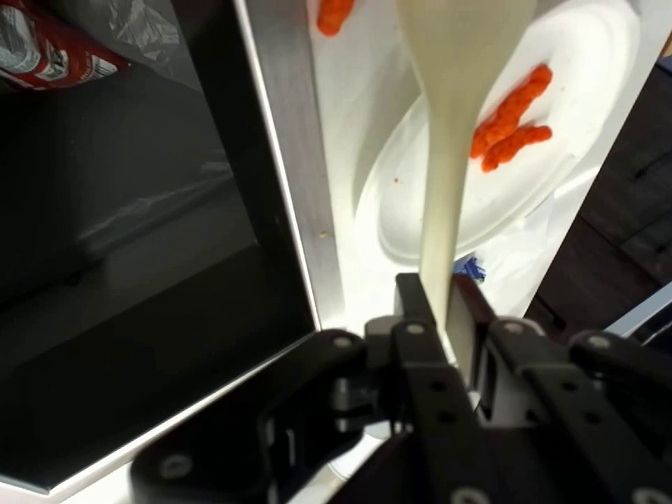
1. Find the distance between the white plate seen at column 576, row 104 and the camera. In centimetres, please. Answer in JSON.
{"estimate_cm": 24.4}
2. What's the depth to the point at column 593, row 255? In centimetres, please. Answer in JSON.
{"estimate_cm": 143.9}
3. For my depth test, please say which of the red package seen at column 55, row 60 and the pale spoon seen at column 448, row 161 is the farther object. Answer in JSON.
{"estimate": "red package"}
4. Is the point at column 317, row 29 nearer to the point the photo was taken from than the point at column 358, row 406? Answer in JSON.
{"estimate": false}
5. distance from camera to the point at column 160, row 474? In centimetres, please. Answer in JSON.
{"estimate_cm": 8.1}
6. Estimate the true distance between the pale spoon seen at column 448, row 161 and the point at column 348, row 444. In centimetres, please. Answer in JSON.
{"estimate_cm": 8.2}
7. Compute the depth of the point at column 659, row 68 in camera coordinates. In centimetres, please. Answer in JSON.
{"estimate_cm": 180.4}
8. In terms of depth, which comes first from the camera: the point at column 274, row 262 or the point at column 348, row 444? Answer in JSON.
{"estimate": "point at column 348, row 444"}
